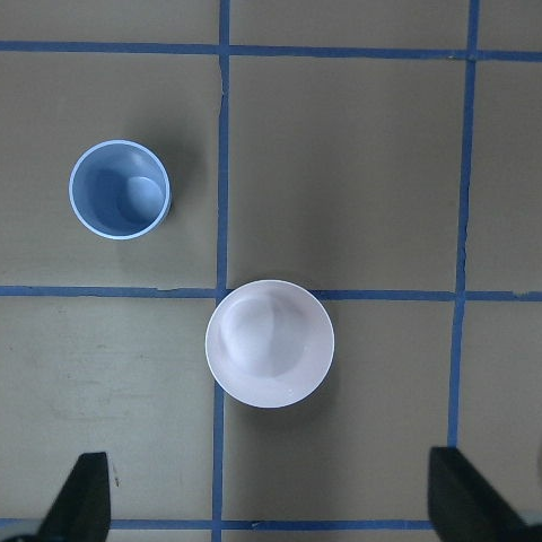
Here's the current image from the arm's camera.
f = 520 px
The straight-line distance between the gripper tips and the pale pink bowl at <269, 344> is 36.9 cm.
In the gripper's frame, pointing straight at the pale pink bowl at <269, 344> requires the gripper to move down.
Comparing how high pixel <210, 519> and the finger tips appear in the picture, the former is lower.
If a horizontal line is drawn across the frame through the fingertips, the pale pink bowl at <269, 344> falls above it.
